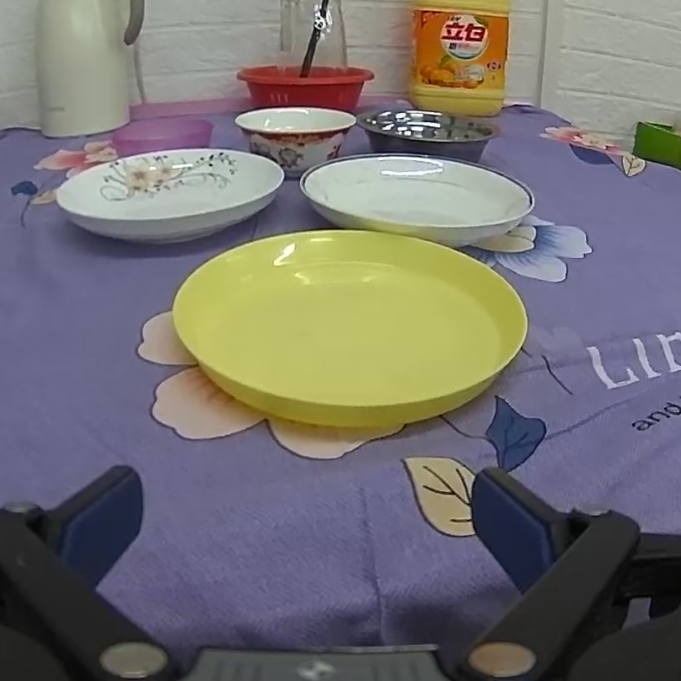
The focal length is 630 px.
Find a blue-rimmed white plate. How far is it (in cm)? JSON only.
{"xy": [416, 199], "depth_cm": 48.9}
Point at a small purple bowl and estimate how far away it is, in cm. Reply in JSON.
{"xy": [163, 136], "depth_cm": 55.1}
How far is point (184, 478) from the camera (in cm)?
23.2
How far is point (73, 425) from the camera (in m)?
0.26
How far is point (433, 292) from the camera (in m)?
0.36
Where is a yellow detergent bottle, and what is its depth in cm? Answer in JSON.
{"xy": [460, 39], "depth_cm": 81.0}
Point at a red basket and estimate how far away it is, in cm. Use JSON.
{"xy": [307, 87], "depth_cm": 74.0}
